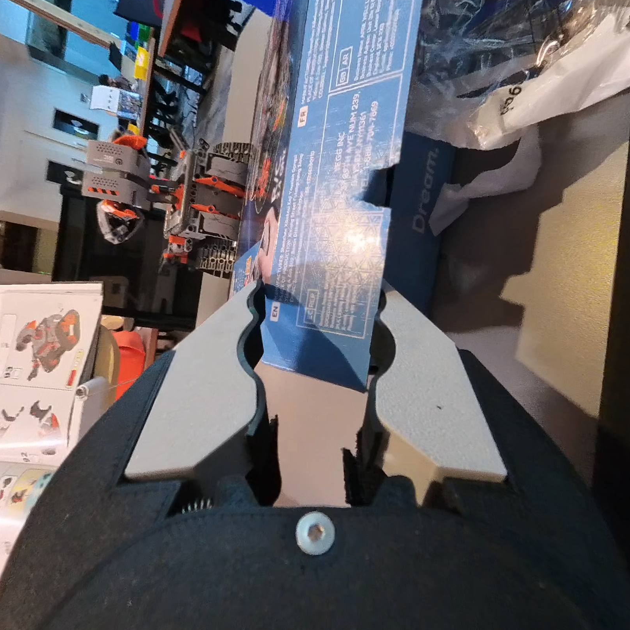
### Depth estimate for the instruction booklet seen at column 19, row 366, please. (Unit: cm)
Looks like 34.5cm.

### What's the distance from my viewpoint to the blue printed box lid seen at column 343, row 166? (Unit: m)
0.125m or so.

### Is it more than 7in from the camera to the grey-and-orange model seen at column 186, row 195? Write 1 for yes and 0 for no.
1

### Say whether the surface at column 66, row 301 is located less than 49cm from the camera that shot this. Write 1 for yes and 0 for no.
1

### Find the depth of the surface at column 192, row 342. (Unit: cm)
It's about 9.5cm away.

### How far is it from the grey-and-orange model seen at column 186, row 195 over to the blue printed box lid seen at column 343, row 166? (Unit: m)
0.261m

